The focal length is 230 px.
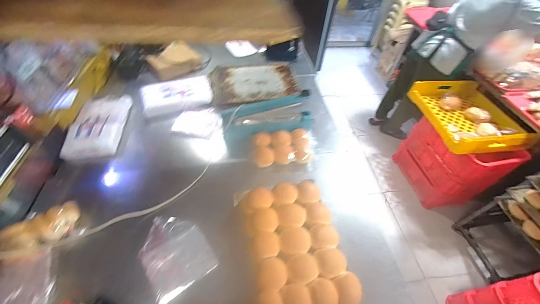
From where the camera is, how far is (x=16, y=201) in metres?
0.75

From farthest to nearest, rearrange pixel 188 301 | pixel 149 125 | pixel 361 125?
pixel 361 125
pixel 149 125
pixel 188 301

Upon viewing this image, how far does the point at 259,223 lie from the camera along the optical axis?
2.464 ft

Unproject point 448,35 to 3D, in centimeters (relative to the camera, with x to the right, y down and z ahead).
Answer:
(116.4, -75.5, 150.7)

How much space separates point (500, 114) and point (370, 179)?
2.919 feet

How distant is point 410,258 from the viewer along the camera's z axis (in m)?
1.45

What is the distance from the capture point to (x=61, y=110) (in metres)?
0.86

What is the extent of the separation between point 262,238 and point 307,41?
2340 millimetres

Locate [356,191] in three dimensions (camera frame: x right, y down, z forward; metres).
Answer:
(0.680, 0.312, 1.829)

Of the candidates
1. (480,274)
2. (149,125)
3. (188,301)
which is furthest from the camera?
(480,274)

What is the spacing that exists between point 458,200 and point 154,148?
1.86 metres

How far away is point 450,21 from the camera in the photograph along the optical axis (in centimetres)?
152.3

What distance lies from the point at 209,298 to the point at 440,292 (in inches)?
53.36

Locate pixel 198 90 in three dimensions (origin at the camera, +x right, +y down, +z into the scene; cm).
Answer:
(-37.4, -32.1, 121.1)

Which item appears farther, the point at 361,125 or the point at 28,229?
the point at 361,125

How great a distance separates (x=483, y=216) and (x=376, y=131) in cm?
100.6

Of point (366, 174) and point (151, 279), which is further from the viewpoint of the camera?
point (366, 174)

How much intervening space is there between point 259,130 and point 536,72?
181.5cm

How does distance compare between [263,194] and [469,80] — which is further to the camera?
[469,80]

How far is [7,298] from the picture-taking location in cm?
59.5

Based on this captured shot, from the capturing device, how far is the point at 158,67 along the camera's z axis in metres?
1.30

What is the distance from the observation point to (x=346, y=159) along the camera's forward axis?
186.9cm

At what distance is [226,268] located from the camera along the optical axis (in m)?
0.71
